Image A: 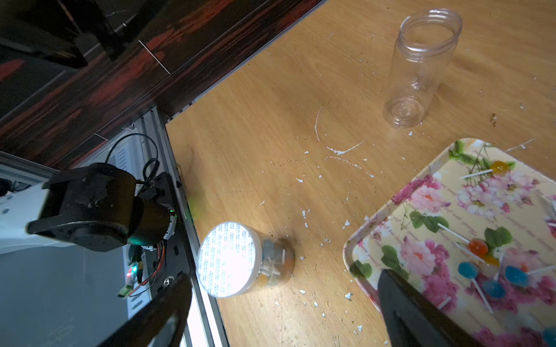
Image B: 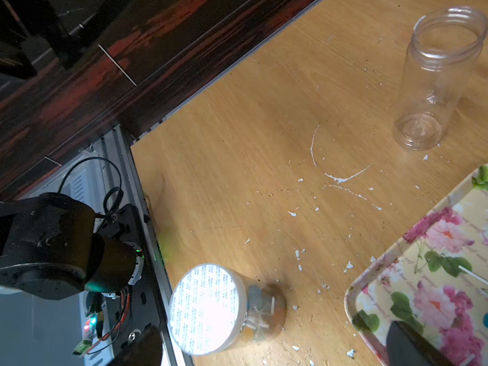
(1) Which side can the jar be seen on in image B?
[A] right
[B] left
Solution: A
